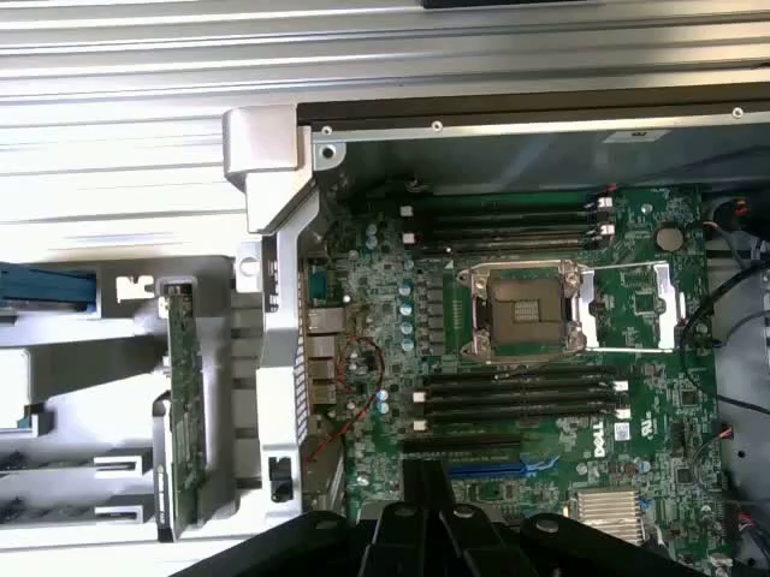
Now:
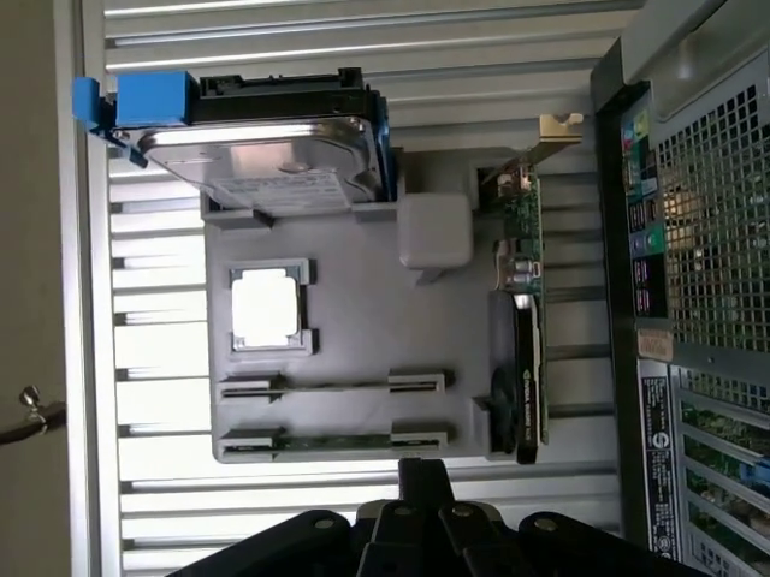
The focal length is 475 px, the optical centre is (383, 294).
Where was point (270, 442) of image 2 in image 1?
out of view
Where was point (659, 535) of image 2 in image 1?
out of view
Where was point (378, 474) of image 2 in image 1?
[104, 537]
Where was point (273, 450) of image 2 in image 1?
out of view
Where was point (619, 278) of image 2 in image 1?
hidden
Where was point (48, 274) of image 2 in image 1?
out of view
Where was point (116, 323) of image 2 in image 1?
out of view
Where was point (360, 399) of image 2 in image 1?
[85, 474]
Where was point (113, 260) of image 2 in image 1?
out of view
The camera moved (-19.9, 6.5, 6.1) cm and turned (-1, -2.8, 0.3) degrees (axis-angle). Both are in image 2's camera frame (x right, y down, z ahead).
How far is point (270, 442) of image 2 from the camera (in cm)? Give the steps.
Same point in image 1: out of view, so can't triangulate
Estimated depth ≈ 29.7 cm
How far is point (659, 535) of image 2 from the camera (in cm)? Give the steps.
Same point in image 1: out of view, so can't triangulate
Estimated depth ≈ 29.9 cm
